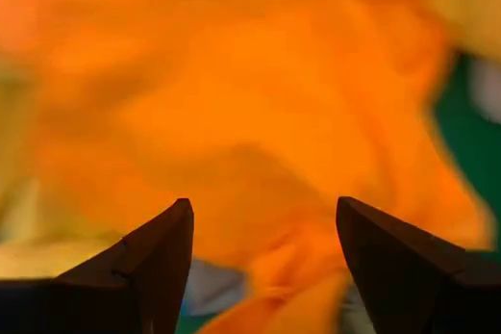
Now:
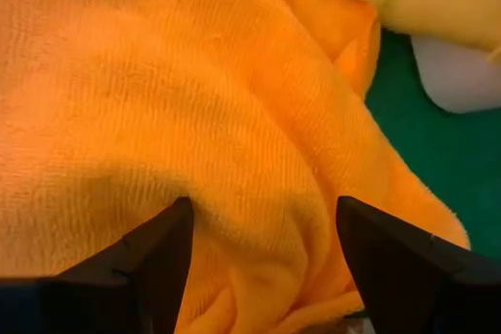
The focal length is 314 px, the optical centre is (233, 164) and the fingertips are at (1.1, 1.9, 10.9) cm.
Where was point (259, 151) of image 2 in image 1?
[341, 145]
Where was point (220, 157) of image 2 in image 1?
[315, 144]
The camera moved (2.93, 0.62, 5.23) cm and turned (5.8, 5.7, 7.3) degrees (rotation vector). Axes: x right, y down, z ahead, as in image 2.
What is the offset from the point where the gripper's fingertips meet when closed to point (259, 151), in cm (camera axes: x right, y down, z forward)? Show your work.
Match in image 1: (341, 145)
Lens distortion: small
With the camera's turn undone = (341, 145) rotated by (-5.8, -5.7, -7.3) degrees = (306, 166)
Disparity in x = 306 - 259 = 47 px
Pixels from centre = 306 - 233 = 73 px
Depth = (focal length × move right - pixels from centre × move ahead) / disparity = (314 × 2.93 - 73 × 5.23) / 47 = (920.02 - 381.79) / 47 = 538.23 / 47 = 11.5 cm
Right of the camera = (x - centre x) × depth / focal length = (259 - 233) × 11.5 / 314 = 1.0 cm
Down from the camera = (y - centre y) × depth / focal length = (151 - 164) × 11.5 / 314 = -0.5 cm
Offset = (right, down, depth) - fingertips = (1.0, -0.5, 11.5) - (1.1, 1.9, 10.9) = (-0.1, -2.4, 0.6) cm
Between the fingers? no
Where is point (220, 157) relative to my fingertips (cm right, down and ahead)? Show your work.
Match in image 1: (315, 144)
Lens distortion: small
With the camera's turn undone = (315, 144) rotated by (-5.8, -5.7, -7.3) degrees = (281, 168)
Disparity in x = 281 - 220 = 61 px
Pixels from centre = 281 - 233 = 48 px
Depth = (focal length × move right - pixels from centre × move ahead) / disparity = (314 × 2.93 - 48 × 5.23) / 61 = (920.02 - 251.04) / 61 = 668.98 / 61 = 11.0 cm
Right of the camera = (x - centre x) × depth / focal length = (220 - 233) × 11.0 / 314 = -0.5 cm
Down from the camera = (y - centre y) × depth / focal length = (157 - 164) × 11.0 / 314 = -0.2 cm
Offset = (right, down, depth) - fingertips = (-0.5, -0.2, 11.0) - (1.1, 1.9, 10.9) = (-1.6, -2.1, 0.1) cm
Between the fingers? no
